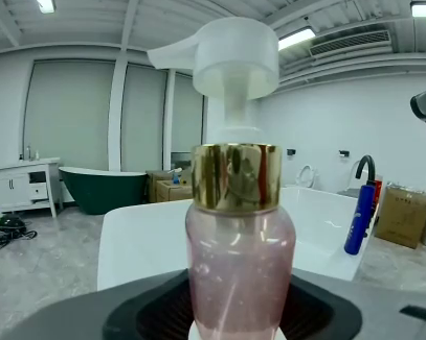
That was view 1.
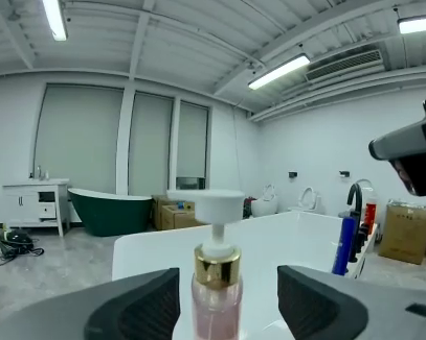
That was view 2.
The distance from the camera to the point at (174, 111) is 3.44 m.
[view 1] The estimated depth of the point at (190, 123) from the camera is 3.58 m.
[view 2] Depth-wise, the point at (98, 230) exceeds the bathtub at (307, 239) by 0.86 m.
